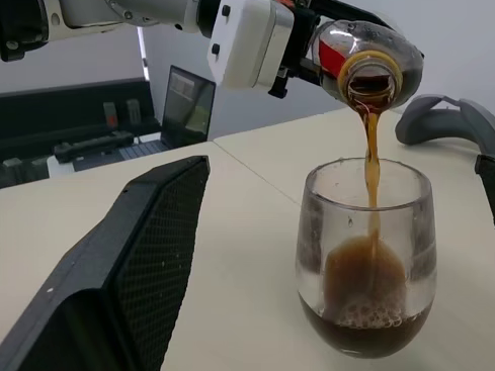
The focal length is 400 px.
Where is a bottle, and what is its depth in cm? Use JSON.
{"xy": [372, 69], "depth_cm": 19.0}
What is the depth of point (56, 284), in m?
0.058
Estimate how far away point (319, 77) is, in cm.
23.0
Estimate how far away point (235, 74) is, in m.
0.189
